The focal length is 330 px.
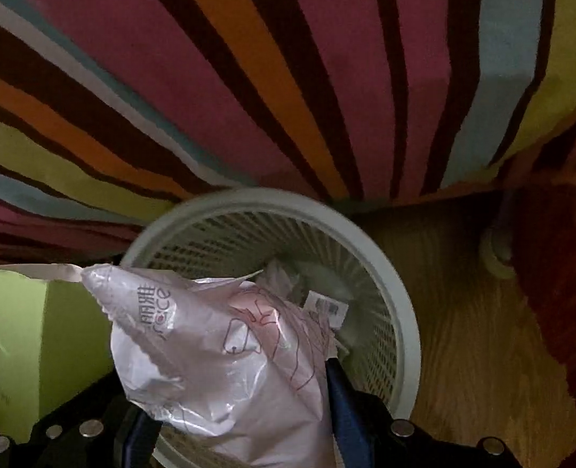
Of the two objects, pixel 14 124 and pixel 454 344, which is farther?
pixel 454 344

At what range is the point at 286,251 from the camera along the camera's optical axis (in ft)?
1.245

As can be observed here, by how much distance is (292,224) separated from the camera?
260mm

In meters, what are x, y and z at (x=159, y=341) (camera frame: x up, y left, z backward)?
(-0.029, 0.034, -0.080)

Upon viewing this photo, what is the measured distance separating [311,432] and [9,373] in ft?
0.413

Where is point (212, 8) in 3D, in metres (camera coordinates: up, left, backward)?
(0.076, 0.022, -0.088)

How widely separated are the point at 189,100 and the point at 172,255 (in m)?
0.177

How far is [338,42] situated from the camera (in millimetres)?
109

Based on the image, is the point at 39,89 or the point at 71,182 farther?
the point at 71,182

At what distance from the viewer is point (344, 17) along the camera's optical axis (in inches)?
3.83

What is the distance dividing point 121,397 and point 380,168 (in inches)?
8.18

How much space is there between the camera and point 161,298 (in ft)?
0.279

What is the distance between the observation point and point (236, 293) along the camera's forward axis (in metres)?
0.104

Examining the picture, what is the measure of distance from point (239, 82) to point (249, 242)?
0.734 feet

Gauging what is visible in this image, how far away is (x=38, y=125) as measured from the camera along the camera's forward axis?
11.6 cm

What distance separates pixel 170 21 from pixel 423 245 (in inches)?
16.45

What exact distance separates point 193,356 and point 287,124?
0.121 m

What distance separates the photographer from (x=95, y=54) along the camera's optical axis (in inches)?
3.64

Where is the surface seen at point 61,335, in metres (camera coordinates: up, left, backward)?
(-0.037, 0.088, -0.100)

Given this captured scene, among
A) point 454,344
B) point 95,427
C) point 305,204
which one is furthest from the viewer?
point 454,344

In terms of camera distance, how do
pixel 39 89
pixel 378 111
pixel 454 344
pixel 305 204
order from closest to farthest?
pixel 39 89
pixel 378 111
pixel 305 204
pixel 454 344

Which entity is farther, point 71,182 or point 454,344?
point 454,344

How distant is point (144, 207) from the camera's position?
0.753 feet
